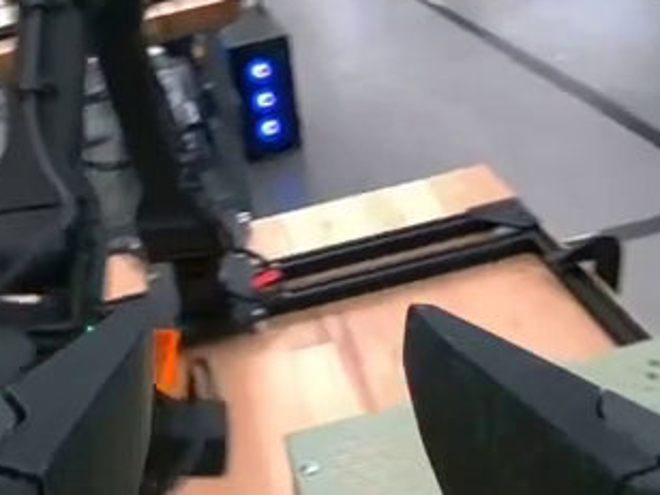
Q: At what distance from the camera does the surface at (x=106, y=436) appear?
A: approx. 7.5 cm
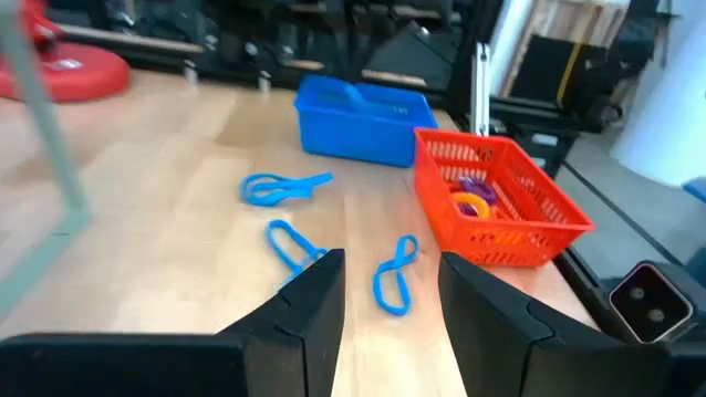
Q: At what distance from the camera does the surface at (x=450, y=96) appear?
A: approx. 58.6 cm
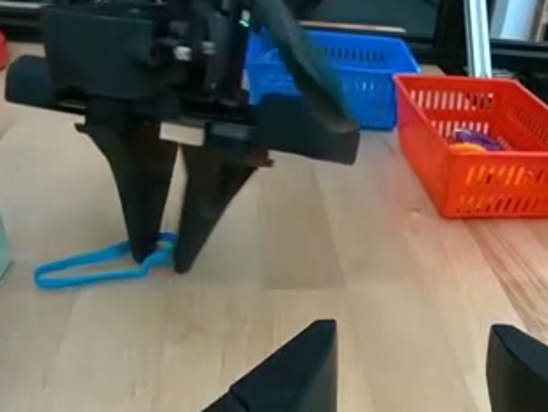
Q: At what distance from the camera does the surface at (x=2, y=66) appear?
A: approx. 60.3 cm
